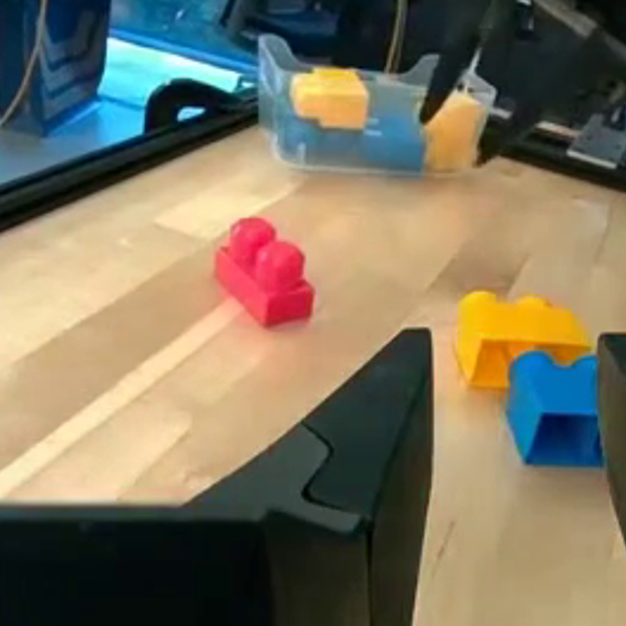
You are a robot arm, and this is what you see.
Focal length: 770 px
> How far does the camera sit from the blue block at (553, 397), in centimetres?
about 36.4 centimetres
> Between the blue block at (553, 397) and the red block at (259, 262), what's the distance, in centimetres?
about 17.7 centimetres
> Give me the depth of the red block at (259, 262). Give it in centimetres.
about 42.8 centimetres
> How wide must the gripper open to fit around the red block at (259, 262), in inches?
about 1.7 inches
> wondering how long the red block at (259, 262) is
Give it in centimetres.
about 6.5 centimetres
